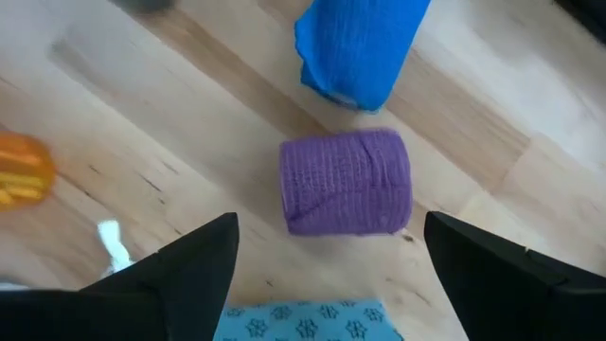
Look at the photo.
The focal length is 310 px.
If the arm must approach the orange bottle near [26, 162] from the side without crossing over the purple roll near [344, 170] in the image, should it come from the left or right?
A: right
B: left
B
Moving a pointer leftward across the image, is the orange bottle near [26, 162] reached after the small blue roll near [354, 33]?
A: yes
B: no
A
